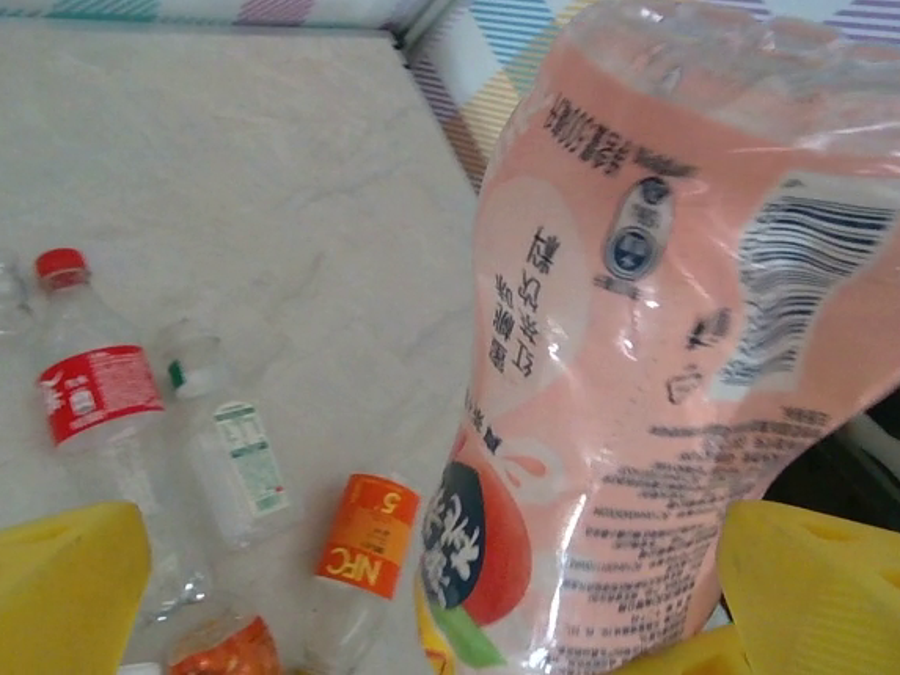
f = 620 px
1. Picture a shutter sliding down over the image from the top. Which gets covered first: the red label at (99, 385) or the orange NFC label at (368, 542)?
the red label
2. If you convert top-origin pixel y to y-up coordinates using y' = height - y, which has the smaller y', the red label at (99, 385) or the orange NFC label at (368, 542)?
the orange NFC label
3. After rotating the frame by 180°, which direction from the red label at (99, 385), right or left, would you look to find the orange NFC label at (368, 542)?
left
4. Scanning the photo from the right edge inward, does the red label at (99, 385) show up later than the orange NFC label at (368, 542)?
yes
